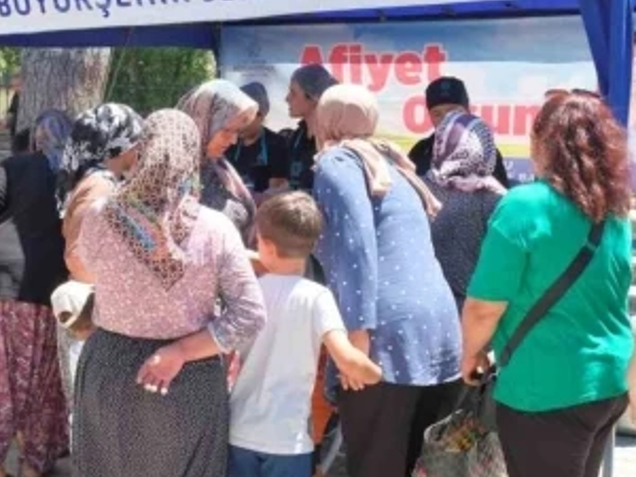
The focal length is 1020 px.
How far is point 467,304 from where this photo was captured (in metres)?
3.04

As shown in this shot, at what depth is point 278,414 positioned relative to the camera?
3.12 metres

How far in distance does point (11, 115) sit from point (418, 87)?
4.34 meters

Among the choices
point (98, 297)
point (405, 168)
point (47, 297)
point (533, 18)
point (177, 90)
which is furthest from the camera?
point (177, 90)

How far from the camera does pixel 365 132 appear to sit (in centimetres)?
349

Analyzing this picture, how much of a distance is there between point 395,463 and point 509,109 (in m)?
3.82

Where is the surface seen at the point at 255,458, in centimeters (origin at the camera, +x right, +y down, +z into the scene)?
(-19, 69, 315)

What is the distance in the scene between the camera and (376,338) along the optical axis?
3.32 m

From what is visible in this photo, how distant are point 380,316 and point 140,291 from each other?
84 centimetres

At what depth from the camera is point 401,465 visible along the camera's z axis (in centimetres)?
337

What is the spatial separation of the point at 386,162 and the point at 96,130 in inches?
41.2

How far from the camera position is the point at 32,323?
171 inches

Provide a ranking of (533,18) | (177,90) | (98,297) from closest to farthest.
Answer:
1. (98,297)
2. (533,18)
3. (177,90)

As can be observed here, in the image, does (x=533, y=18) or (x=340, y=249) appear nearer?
(x=340, y=249)

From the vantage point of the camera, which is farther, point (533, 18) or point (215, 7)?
point (533, 18)

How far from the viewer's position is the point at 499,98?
6.71 metres

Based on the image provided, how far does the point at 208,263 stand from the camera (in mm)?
2913

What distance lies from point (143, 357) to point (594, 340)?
129cm

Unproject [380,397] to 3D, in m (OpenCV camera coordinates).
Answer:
(0.20, 0.51, 3.31)

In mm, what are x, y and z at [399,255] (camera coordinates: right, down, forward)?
(260, 58, 3383)

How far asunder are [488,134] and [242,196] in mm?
972

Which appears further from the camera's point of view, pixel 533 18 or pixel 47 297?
pixel 533 18

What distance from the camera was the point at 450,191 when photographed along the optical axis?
395cm
